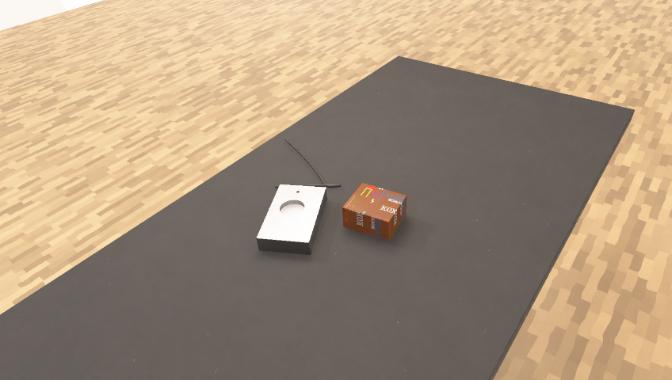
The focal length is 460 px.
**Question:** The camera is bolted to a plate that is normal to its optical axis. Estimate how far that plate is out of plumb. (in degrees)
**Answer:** 38

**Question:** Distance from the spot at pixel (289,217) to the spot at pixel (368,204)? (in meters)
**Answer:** 0.13

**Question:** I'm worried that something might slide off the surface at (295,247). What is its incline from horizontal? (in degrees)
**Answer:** 90

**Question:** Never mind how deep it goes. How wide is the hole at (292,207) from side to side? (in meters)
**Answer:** 0.04

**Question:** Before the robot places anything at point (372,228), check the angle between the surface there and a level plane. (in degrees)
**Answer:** 90

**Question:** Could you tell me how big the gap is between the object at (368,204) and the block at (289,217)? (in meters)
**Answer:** 0.04

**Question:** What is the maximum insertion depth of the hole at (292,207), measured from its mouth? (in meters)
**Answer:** 0.01

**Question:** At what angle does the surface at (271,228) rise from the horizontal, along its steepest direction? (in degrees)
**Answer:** 0

